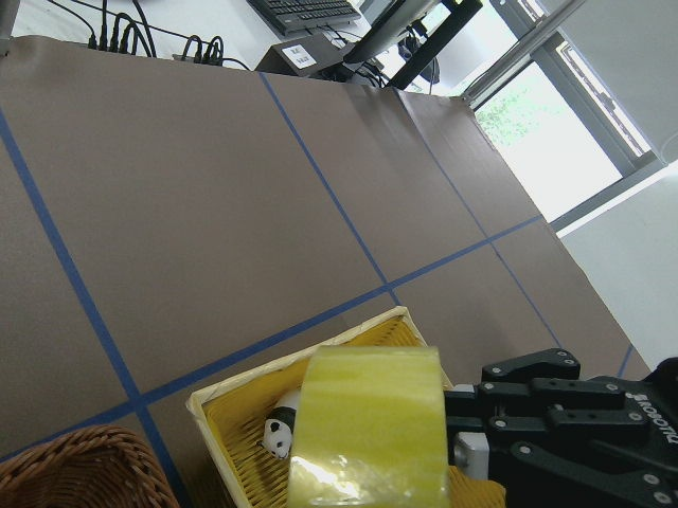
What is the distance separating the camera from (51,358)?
1.246 ft

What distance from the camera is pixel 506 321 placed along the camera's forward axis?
2.928 feet

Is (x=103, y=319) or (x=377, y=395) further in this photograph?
(x=103, y=319)

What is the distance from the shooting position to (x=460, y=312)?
0.802 meters

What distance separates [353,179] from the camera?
31.44 inches

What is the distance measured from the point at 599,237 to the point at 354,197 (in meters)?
1.907

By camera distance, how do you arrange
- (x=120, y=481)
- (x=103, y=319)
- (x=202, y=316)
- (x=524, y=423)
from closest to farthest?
1. (x=524, y=423)
2. (x=120, y=481)
3. (x=103, y=319)
4. (x=202, y=316)

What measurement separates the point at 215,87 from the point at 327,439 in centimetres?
62.5

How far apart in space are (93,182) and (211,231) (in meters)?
0.127

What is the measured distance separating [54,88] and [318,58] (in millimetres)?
619

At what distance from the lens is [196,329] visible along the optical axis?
47.4 centimetres

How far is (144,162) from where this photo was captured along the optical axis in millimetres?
538

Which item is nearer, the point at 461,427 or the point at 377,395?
the point at 377,395

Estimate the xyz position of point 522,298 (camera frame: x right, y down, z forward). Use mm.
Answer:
(367, 86, 982)

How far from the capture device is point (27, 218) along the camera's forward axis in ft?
1.389

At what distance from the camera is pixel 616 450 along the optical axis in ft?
0.670

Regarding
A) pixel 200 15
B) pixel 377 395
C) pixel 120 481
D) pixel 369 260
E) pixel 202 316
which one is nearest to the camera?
pixel 377 395

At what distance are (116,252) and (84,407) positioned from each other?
14.8cm

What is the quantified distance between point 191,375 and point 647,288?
2285 mm

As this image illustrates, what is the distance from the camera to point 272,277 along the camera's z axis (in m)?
0.574

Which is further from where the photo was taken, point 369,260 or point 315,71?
point 315,71

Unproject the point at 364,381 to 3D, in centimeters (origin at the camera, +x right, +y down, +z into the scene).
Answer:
(1.0, 4.7, 18.5)

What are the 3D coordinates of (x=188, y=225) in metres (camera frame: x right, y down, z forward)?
(-0.163, -0.033, 0.532)
